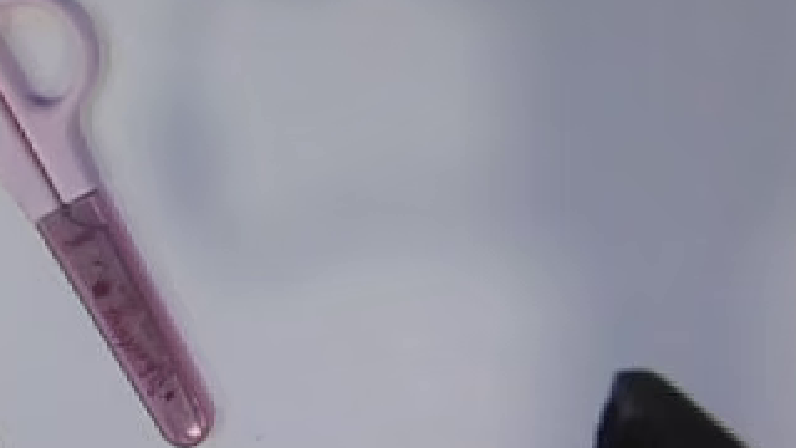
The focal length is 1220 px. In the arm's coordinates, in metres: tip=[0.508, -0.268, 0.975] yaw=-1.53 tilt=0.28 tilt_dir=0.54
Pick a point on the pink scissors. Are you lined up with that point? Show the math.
Pink scissors: at (60, 205)
Where the gripper would land: (378, 128)
Error right in the image ≈ -0.079 m
Error up in the image ≈ -0.021 m
Image right, in the arm's axes = (cos(yaw), sin(yaw)) = (cos(-1.53), sin(-1.53)) = (0.041, -0.999)
Image up, in the arm's axes = (-sin(yaw), cos(yaw)) = (0.999, 0.041)
Move = error right × image right + error up × image up = -0.079 × (0.041, -0.999) + (-0.021) × (0.999, 0.041) = (-0.024, 0.078) m
Goal = tip + move = (0.508, -0.268) + (-0.024, 0.078) = (0.484, -0.190) m
Distance to move = √((-0.024)² + 0.078²) = 0.082 m
Lined up (within 0.02 m)? 0.082 ≥ 0.02, so no
